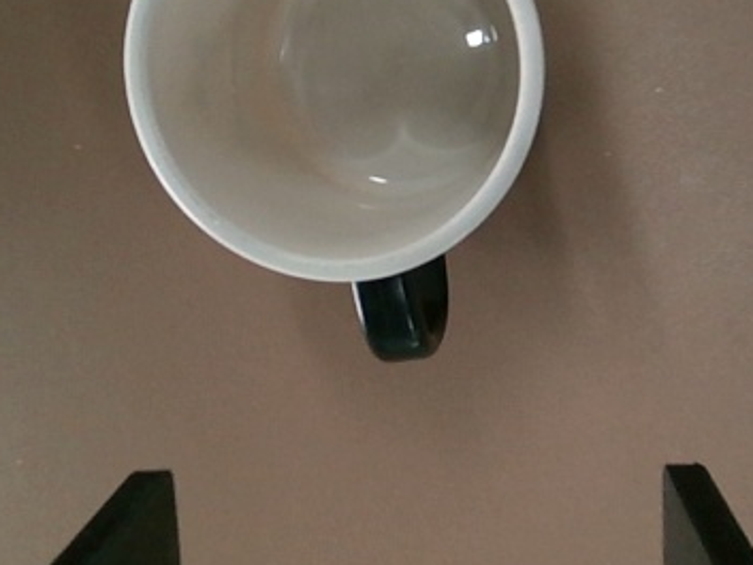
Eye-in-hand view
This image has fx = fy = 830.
If the gripper stays put, must the mug move to the right to align with it? Return a boolean.
=> True
Which vertical direction in the image should the gripper move in to avoid contact with the mug?
=> Down.
Would a 20 cm forward shift leave the gripper's fingertips short of the mug? Return a boolean.
=> False
